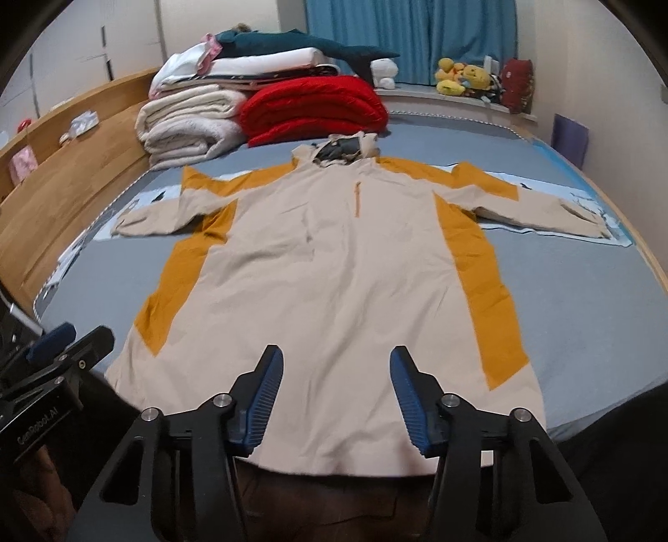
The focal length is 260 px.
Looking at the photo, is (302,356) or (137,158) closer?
(302,356)

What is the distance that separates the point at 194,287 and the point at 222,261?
6.8 cm

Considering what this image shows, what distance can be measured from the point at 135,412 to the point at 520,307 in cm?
56.3

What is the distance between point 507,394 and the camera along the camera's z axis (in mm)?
215

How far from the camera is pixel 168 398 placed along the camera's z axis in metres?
0.256

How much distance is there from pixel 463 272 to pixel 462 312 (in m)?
0.077

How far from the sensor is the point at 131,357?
0.283 metres

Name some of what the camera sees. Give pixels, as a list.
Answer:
- bed (585, 300)

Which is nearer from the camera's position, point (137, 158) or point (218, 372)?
point (218, 372)

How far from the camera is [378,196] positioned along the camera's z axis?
52.4 cm

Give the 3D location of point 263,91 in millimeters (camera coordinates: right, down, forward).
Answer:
(-269, -718, 745)

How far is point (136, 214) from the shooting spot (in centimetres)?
64.2

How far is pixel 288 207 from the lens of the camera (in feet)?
1.710

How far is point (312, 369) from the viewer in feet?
0.877

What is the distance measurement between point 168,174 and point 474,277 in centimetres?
119.9

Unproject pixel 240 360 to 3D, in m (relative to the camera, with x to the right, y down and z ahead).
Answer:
(-0.114, 0.095, 0.288)

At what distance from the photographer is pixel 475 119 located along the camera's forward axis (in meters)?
1.062

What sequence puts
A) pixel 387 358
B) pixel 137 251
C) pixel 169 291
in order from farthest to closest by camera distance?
pixel 137 251 → pixel 169 291 → pixel 387 358
